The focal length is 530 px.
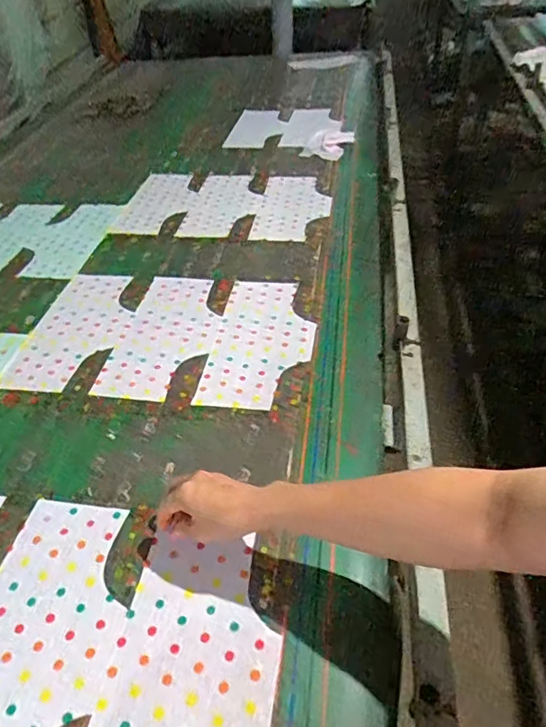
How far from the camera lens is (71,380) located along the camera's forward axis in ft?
2.733

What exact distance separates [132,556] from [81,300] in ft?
1.803

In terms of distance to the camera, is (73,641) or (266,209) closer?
(73,641)

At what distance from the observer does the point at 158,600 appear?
22.60 inches

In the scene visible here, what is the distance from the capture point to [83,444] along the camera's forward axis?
2.442 feet

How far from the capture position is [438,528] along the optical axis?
1.487 feet

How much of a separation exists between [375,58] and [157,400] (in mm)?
1801

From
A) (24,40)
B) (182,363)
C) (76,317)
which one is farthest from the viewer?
(24,40)

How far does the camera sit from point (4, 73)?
2.041 meters

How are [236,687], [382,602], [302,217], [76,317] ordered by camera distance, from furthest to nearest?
[302,217], [76,317], [382,602], [236,687]

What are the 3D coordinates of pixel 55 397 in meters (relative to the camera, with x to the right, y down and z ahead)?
(-0.335, 0.053, 0.812)

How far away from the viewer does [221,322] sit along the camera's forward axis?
92.6 cm

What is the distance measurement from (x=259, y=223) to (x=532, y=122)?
1051 mm

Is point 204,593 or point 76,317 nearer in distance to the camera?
point 204,593

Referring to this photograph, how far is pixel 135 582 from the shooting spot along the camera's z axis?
589mm

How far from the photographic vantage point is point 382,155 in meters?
1.428

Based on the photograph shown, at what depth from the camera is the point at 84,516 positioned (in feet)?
2.147

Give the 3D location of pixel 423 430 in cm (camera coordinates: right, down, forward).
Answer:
(21.6, 9.7, 75.8)

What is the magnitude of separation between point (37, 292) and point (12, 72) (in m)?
1.596

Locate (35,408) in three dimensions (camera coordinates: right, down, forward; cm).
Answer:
(-36.1, 6.8, 79.8)

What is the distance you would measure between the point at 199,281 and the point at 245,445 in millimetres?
413

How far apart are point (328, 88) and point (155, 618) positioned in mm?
1698

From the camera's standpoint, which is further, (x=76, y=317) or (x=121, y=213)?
(x=121, y=213)
